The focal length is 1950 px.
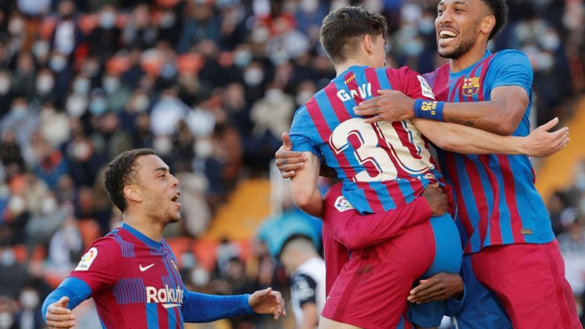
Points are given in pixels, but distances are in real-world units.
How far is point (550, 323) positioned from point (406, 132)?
1371mm

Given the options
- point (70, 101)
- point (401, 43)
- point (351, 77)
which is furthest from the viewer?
point (70, 101)

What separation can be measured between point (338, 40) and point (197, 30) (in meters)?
26.2

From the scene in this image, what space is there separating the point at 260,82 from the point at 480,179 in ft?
69.5

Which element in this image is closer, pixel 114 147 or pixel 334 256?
pixel 334 256

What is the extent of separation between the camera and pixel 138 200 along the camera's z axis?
12547 millimetres

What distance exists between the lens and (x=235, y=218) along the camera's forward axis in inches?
1242

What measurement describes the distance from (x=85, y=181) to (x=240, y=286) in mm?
9265

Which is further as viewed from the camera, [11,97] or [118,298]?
[11,97]

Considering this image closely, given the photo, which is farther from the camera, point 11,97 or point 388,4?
point 11,97

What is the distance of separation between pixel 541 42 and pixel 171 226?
6481 millimetres

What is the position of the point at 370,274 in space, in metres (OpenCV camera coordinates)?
(0.44, 0.61, 10.91)

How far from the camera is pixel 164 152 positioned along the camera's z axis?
31.8m

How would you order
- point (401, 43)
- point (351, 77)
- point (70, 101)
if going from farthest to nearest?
point (70, 101) > point (401, 43) > point (351, 77)

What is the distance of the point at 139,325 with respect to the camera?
463 inches

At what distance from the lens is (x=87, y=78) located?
38.0 metres

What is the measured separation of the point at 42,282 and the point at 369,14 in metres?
17.9

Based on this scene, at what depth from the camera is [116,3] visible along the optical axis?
4344 cm

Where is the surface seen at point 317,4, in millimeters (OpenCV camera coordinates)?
(441, -2836, 34562)

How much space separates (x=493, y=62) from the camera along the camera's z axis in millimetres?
11781

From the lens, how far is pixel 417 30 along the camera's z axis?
3123 centimetres

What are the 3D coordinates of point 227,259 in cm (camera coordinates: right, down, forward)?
(-89, 129, 2647)

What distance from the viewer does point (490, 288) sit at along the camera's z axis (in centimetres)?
1168
